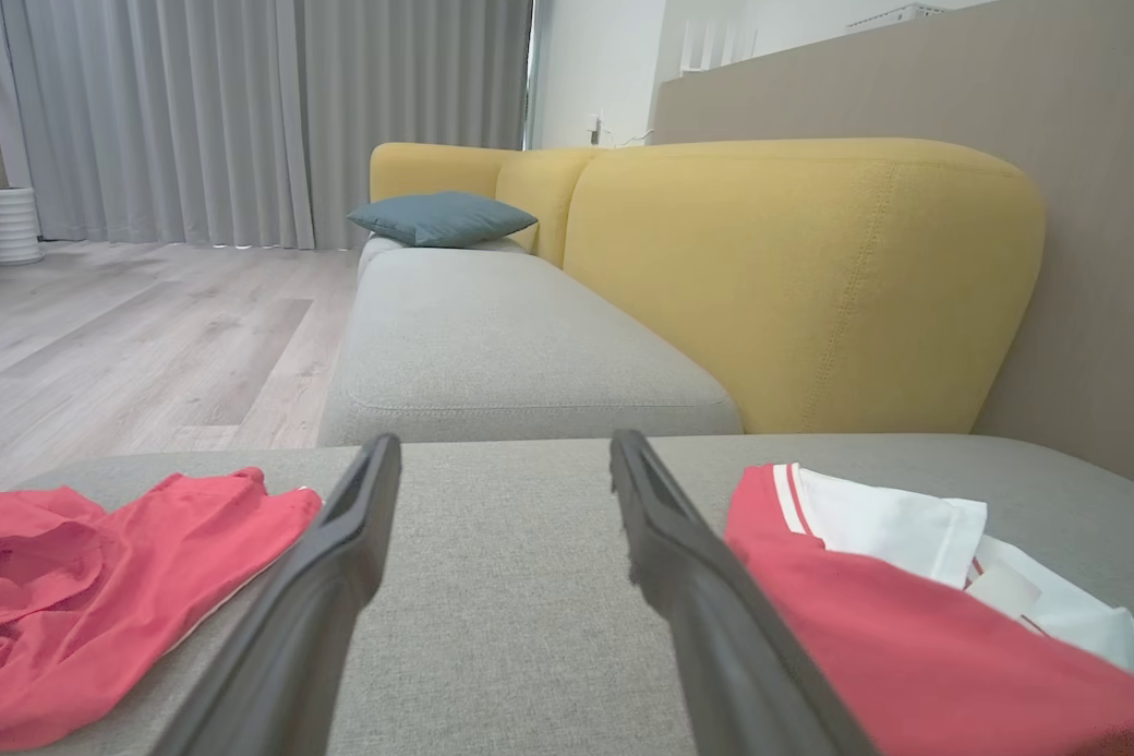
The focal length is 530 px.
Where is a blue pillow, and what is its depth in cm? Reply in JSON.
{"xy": [450, 218], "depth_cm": 167.8}
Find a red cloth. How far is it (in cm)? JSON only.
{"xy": [24, 595], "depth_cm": 25.8}
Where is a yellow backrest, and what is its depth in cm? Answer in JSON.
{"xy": [823, 262], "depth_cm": 64.5}
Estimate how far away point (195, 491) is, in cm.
34.4
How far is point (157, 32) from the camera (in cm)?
294.6
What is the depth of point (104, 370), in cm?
148.3
